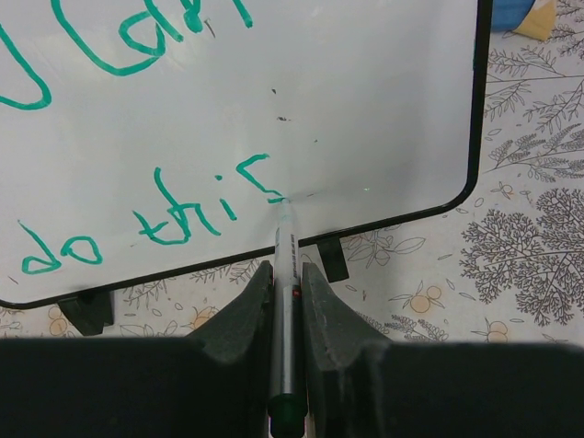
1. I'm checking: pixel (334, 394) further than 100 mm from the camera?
nope
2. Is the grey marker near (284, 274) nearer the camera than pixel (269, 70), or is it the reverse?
the grey marker near (284, 274)
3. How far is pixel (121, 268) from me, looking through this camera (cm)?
approx. 23.5 cm
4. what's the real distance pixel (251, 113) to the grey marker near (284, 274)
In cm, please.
approx. 8.3 cm
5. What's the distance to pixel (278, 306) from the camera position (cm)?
approx. 11.5 cm
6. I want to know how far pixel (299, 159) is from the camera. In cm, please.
approx. 19.9 cm
